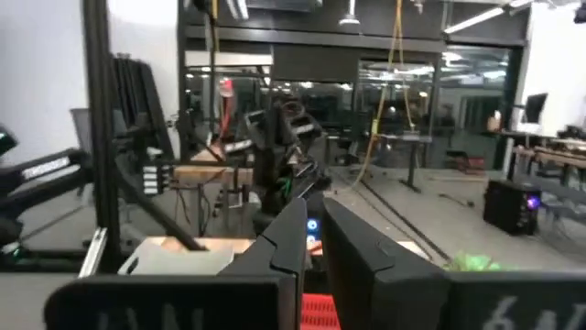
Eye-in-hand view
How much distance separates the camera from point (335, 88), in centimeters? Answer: About 404.4 cm.
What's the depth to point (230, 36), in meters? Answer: I'd say 4.061 m.
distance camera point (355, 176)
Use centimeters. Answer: Maybe 406.9 cm.
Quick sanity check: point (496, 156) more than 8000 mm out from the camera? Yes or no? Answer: No.
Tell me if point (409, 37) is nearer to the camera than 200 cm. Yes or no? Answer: No.
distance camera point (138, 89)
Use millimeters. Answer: I'd say 3491 mm.
